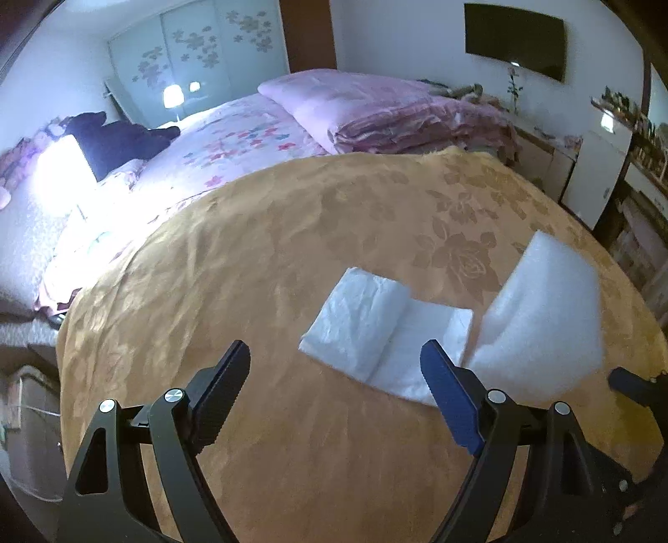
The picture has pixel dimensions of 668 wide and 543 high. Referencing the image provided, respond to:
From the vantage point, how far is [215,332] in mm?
157

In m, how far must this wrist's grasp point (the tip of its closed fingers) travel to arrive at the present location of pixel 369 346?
0.020

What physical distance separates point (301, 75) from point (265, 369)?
1881 millimetres

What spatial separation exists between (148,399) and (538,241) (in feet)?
0.785

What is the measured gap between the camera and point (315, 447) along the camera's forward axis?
11.1 centimetres

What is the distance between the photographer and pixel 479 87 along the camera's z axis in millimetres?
640

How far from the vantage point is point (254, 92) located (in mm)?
2550

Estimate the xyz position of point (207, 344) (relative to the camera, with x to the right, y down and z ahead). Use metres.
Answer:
(-0.083, 0.044, 0.152)

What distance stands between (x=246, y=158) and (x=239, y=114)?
0.792 m

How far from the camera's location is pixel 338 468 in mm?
103

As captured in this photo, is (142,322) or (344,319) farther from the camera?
(142,322)

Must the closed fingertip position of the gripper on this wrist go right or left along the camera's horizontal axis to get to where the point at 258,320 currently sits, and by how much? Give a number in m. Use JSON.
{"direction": "left", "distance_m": 0.049}

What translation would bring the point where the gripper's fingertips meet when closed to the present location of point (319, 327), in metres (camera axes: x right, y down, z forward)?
(-0.008, -0.007, 0.013)

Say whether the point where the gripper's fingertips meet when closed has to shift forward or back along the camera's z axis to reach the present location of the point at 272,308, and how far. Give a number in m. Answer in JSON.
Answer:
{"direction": "forward", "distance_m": 0.037}

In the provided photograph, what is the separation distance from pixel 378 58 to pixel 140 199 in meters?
3.183

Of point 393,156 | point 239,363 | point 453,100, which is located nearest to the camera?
point 239,363

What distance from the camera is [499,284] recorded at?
0.544ft

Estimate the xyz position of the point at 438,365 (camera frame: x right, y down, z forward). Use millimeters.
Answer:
(42, 35, 93)

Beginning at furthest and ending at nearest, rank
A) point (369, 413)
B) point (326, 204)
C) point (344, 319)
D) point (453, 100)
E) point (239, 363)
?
point (453, 100) → point (326, 204) → point (344, 319) → point (369, 413) → point (239, 363)

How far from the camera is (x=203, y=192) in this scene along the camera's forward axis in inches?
23.14

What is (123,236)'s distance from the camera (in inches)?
20.77

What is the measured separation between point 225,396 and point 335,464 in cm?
6.8

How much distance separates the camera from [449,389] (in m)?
0.081

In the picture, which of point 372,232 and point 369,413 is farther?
point 372,232

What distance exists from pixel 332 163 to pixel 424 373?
285mm

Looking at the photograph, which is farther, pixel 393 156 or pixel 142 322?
pixel 393 156

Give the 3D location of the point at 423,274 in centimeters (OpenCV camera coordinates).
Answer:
(6.4, -0.3, 17.7)
